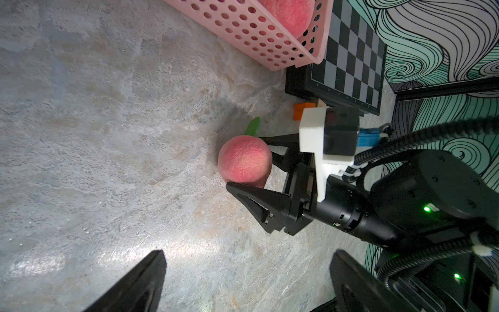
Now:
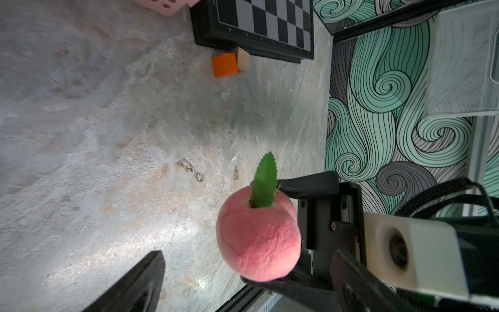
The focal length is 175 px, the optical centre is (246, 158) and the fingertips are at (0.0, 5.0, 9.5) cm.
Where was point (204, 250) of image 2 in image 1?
[252, 276]
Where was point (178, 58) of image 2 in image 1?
[271, 102]
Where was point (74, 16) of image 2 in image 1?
[217, 67]
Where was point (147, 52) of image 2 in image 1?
[252, 95]
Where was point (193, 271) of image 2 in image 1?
[239, 294]
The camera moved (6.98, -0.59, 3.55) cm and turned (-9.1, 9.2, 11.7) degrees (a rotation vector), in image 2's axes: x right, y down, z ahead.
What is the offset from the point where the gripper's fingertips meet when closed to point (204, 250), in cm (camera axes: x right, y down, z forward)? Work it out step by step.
Same point in image 1: (252, 276)
Lens distortion: small
Corrected for the turn = (252, 276) rotated by (9.1, -9.2, -11.7) degrees = (244, 239)
Disparity in x = 244 − 204 = 40 px
Pixels from centre = 244 − 246 = -2 px
Depth = (focal length × move right − pixels from centre × move ahead) ÷ disparity = (175 × 6.98 − (-2) × 3.55) ÷ 40 = (1221.5 − (-7.1)) ÷ 40 = 1228.6 ÷ 40 = 30.7 cm
Right of the camera ≈ -7.4 cm
Down from the camera ≈ 15.1 cm
Offset = (right, down, depth) − fingertips = (-7.4, 15.1, 30.7) − (0.0, 5.0, 9.5) = (-7.4, 10.1, 21.2) cm
If I closed now, would that point be between the fingertips? no
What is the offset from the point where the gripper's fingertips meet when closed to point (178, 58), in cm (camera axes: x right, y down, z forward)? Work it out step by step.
Same point in image 1: (271, 102)
Lens distortion: small
Corrected for the turn = (271, 102) rotated by (9.1, -9.2, -11.7) degrees = (228, 69)
Disparity in x = 228 − 178 = 50 px
Pixels from centre = 228 − 246 = -18 px
Depth = (focal length × move right − pixels from centre × move ahead) ÷ disparity = (175 × 6.98 − (-18) × 3.55) ÷ 50 = (1221.5 − (-63.9)) ÷ 50 = 1285.4 ÷ 50 = 25.7 cm
Right of the camera ≈ -9.9 cm
Down from the camera ≈ -13.9 cm
Offset = (right, down, depth) − fingertips = (-9.9, -13.9, 25.7) − (0.0, 5.0, 9.5) = (-9.9, -18.9, 16.2) cm
If I closed now, would that point be between the fingertips? no
